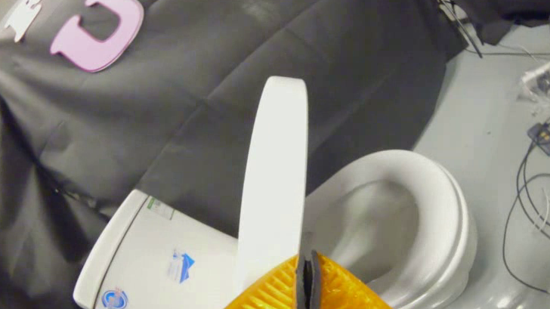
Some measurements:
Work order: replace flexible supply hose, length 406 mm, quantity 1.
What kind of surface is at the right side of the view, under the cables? A smooth, light grey floor
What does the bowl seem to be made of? White glazed ceramic
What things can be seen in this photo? A toilet, black sheeting, cables, letter cutouts, orange gripper fingers
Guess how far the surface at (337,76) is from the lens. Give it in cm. I'd estimate 66.7 cm.
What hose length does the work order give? The work order gives a hose length of 406 mm.
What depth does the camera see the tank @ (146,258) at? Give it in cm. About 35.3 cm from the camera.
